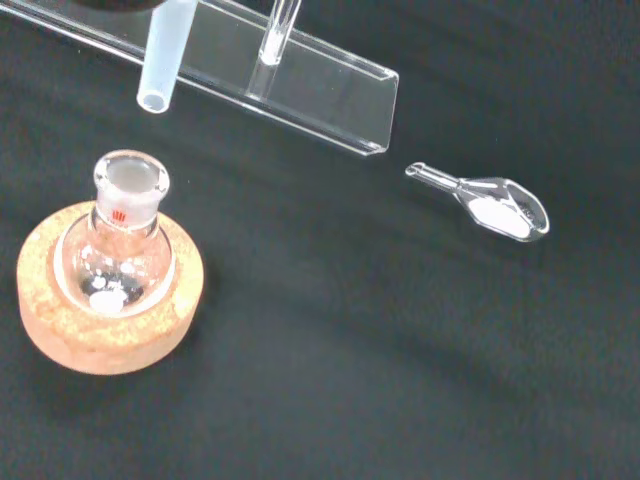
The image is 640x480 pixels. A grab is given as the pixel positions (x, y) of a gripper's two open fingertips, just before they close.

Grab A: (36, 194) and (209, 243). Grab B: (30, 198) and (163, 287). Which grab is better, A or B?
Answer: A

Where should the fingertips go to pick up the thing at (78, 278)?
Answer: [[46, 213], [196, 233]]

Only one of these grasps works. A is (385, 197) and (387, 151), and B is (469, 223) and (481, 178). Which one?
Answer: B

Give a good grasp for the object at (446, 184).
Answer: [[467, 226], [473, 173]]

